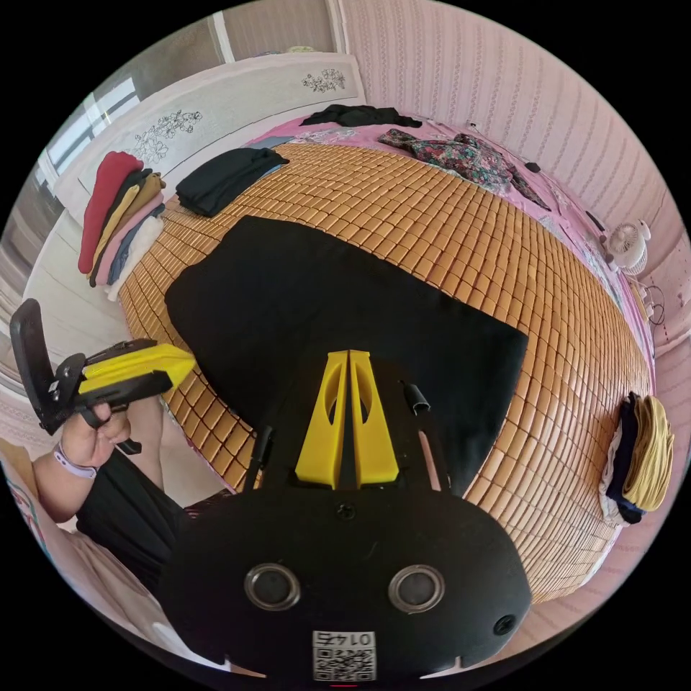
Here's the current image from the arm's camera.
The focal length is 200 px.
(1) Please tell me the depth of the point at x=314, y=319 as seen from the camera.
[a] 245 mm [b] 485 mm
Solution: [a] 245 mm
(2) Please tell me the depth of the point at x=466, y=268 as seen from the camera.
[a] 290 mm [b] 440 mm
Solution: [a] 290 mm
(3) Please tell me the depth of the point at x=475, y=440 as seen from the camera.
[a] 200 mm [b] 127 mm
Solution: [a] 200 mm
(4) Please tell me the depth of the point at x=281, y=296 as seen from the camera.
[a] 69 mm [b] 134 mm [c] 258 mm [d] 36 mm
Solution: [c] 258 mm
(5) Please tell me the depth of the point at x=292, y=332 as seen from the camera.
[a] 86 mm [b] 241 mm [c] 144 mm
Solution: [b] 241 mm
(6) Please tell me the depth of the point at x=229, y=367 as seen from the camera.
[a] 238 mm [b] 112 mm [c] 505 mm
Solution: [a] 238 mm
